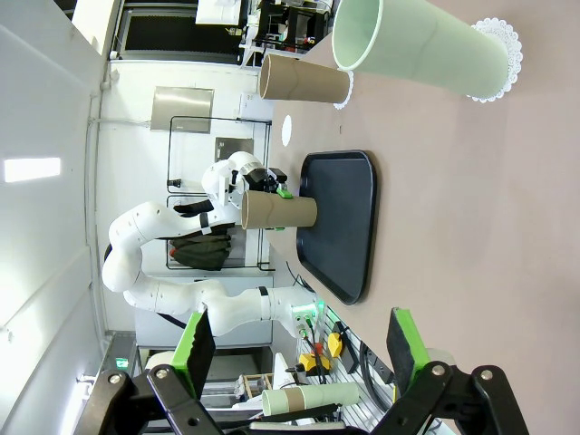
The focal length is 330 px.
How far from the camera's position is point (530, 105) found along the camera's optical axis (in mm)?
226

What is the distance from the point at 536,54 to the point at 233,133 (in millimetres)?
4314

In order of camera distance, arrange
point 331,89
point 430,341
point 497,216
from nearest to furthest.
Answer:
1. point 497,216
2. point 430,341
3. point 331,89

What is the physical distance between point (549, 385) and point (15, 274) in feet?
9.542

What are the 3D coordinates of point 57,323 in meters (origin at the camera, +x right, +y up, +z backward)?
(-2.347, -0.927, -2.627)

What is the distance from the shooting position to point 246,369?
5160 millimetres

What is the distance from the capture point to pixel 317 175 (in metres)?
0.721

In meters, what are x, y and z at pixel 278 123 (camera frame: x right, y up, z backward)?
(-0.042, 0.358, -1.062)

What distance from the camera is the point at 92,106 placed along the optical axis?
3.381 meters

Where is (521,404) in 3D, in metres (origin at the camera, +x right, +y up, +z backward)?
(0.213, -0.161, -0.220)

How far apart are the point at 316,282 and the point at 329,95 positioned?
39.1 cm

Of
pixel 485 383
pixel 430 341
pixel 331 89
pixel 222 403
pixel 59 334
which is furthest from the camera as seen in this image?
pixel 222 403

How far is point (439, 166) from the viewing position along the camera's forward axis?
356 millimetres

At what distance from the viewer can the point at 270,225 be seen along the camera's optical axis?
717 millimetres

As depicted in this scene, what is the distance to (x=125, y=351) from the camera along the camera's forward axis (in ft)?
14.382

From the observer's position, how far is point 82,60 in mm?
2714

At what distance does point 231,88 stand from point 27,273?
3.337 metres

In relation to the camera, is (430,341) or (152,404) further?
(430,341)

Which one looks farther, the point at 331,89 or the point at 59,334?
the point at 59,334

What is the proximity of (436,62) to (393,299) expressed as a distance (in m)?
0.324

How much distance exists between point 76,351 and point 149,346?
47.30 inches

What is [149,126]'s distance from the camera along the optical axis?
390.1 centimetres
